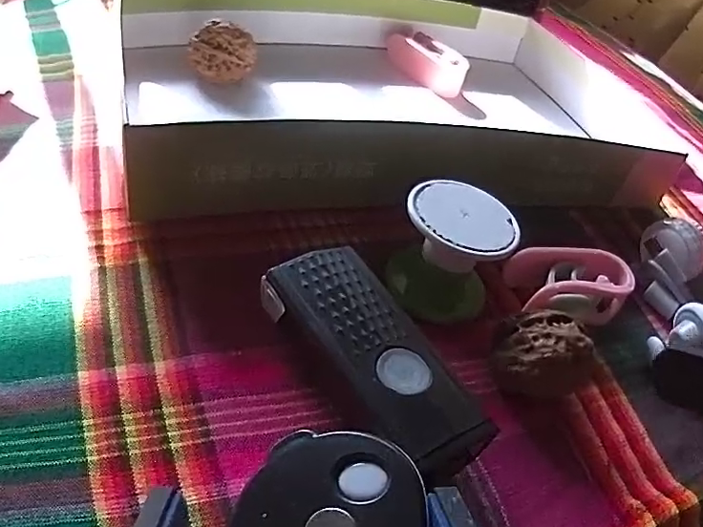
> In photo terms, if a rope tied to the pink earhook headset is pulled rightwards, does the pink earhook headset move away from the centre or toward the centre?
away from the centre
> If the pink earhook headset and the black rectangular remote exchange spots in this image, where does the black rectangular remote sit relative to the pink earhook headset, right or left?
right
